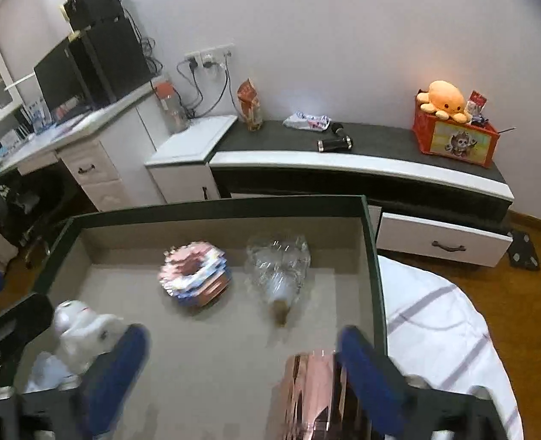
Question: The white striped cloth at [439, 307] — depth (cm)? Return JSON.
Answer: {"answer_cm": 16.4}

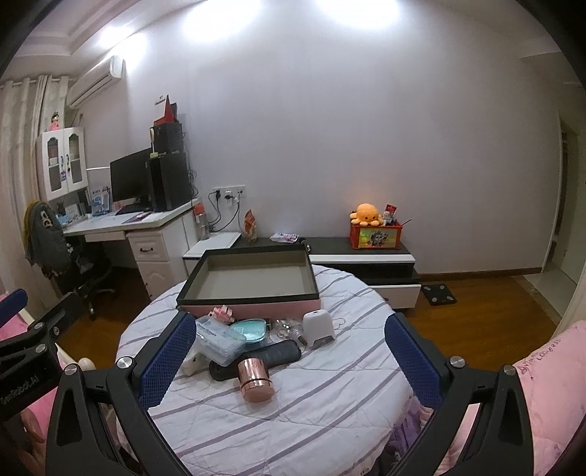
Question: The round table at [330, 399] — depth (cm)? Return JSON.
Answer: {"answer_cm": 26.0}

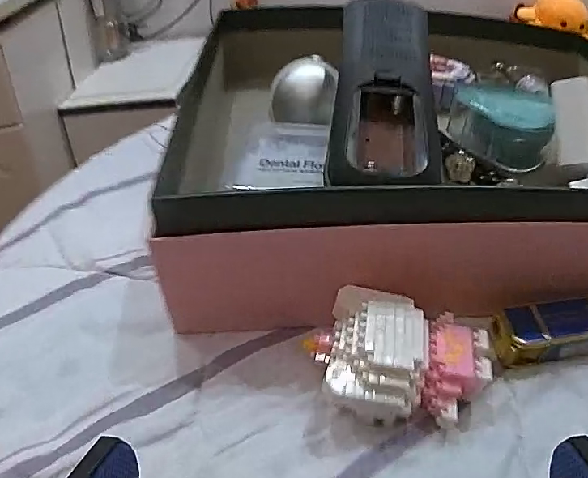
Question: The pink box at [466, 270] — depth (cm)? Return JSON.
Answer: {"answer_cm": 16.9}

